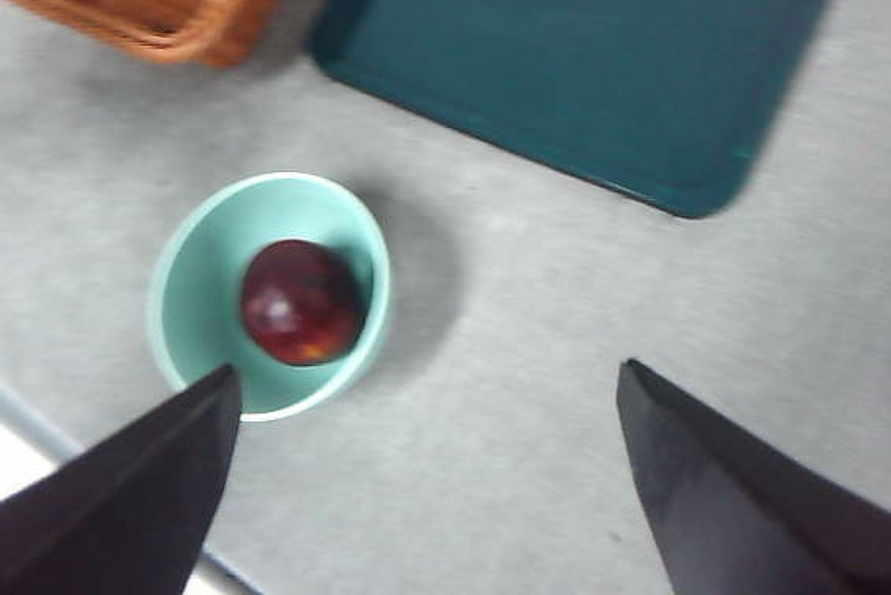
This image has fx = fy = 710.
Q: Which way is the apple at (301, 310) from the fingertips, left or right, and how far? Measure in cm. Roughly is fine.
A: left 6 cm
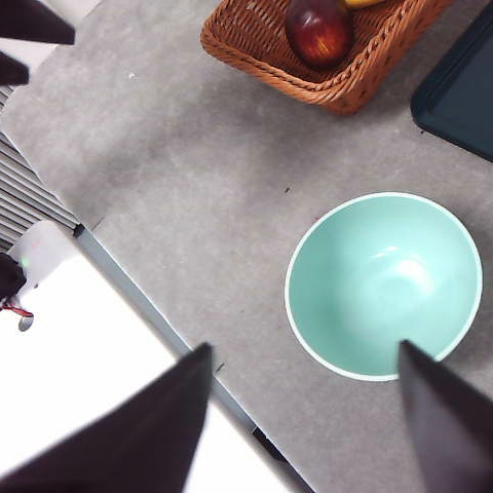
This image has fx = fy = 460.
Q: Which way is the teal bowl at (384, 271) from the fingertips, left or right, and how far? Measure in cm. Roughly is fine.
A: right 6 cm
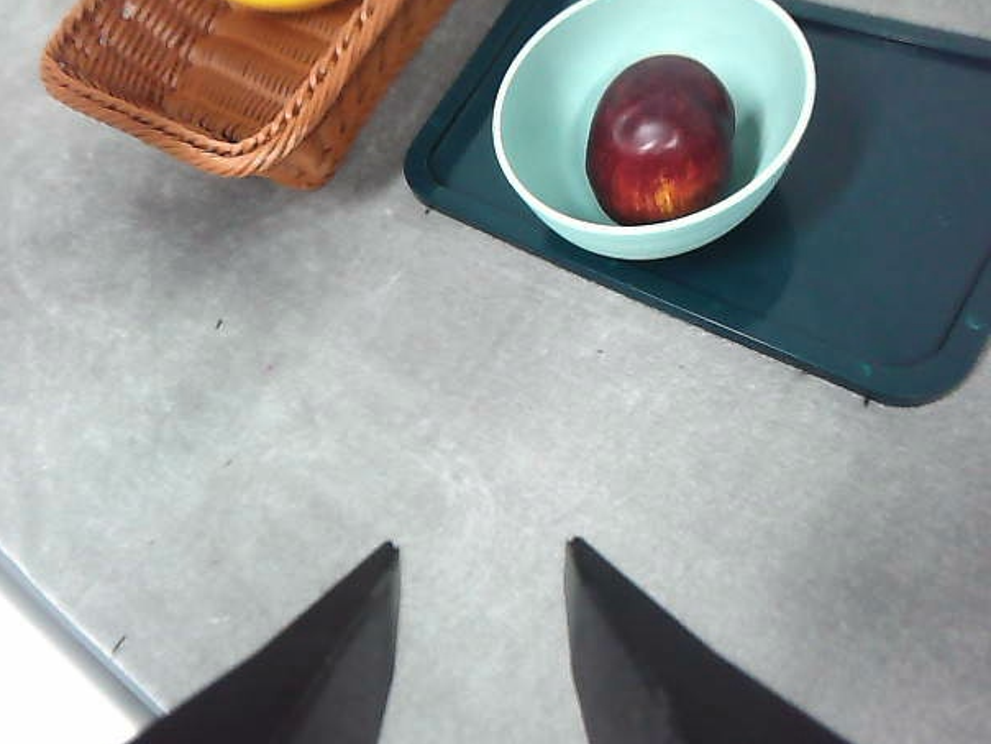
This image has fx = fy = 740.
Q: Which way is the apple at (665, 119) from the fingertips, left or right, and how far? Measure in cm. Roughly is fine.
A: right 7 cm
